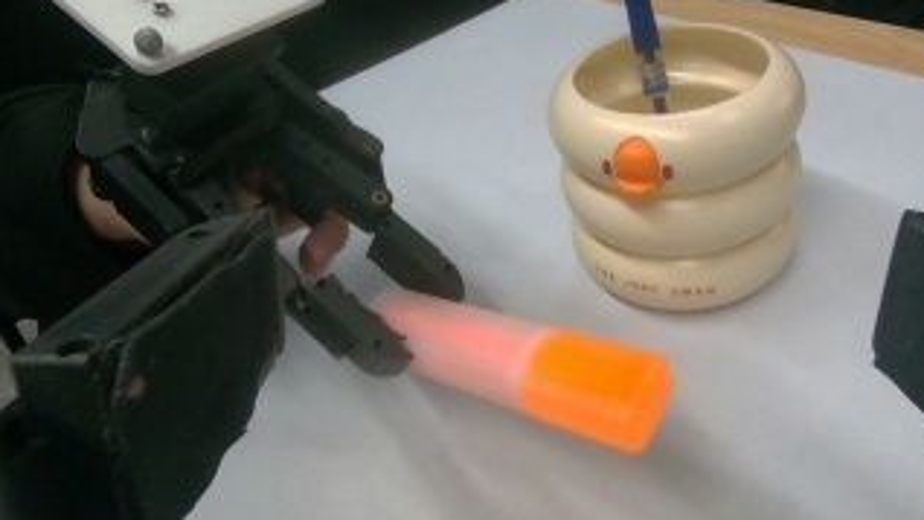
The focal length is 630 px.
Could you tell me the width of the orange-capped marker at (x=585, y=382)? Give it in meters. About 0.024 meters.
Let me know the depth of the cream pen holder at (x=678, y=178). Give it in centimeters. About 22.9 centimeters.
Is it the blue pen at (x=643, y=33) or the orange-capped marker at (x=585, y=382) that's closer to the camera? The orange-capped marker.
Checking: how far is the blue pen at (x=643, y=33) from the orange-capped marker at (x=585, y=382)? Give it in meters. About 0.169 meters.
